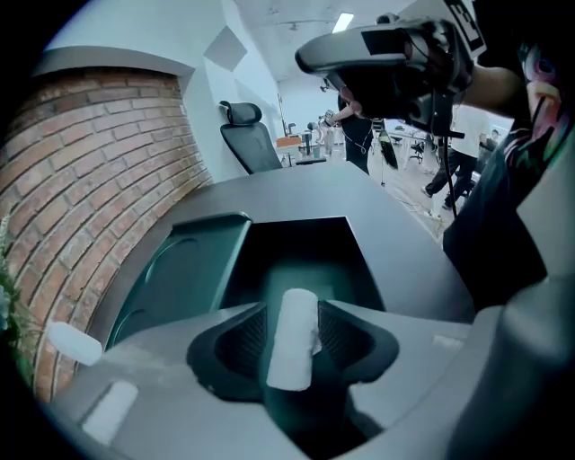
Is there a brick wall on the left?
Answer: Yes, there is.
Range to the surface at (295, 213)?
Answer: 0.276 m
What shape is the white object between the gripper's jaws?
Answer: It is roughly cylindrical.
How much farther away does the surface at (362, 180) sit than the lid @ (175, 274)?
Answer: 0.241 m
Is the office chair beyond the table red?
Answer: No, it's dark.
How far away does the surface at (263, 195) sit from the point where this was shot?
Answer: 0.372 m
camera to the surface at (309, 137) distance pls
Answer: 3.126 m
